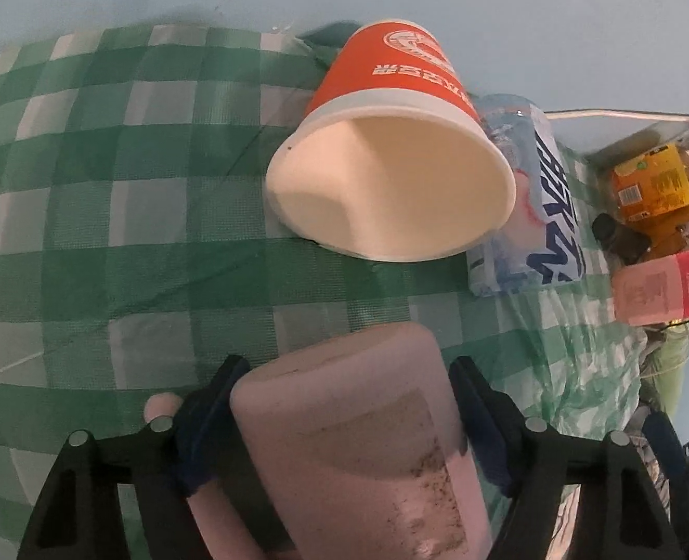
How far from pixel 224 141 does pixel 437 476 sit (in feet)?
0.516

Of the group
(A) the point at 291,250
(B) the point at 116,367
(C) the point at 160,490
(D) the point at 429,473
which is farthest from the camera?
(A) the point at 291,250

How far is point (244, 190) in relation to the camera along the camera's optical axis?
0.135 m

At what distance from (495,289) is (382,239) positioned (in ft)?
0.199

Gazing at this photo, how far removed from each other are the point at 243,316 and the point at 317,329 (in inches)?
1.30

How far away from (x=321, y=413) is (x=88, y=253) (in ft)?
0.367

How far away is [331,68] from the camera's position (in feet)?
0.378

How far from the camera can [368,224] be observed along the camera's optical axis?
5.72 inches

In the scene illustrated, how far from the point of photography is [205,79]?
0.437 feet

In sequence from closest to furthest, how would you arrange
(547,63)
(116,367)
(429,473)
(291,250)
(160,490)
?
1. (160,490)
2. (429,473)
3. (116,367)
4. (291,250)
5. (547,63)

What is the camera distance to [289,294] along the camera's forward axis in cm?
13.6

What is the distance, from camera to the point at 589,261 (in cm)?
27.4

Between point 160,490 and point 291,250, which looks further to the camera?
point 291,250

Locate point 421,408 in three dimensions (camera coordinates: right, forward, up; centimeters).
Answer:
(2.1, 8.1, -3.5)

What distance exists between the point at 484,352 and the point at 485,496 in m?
0.103

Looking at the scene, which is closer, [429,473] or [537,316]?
[429,473]

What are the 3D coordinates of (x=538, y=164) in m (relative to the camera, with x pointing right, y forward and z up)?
(0.096, 0.130, 0.057)

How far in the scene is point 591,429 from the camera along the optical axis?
230 mm

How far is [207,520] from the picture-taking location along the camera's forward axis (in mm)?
83

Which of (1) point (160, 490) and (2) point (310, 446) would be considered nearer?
(1) point (160, 490)

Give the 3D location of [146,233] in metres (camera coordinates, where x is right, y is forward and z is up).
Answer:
(-0.082, 0.113, 0.019)

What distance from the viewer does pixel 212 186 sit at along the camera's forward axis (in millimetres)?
129

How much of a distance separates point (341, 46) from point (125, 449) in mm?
246
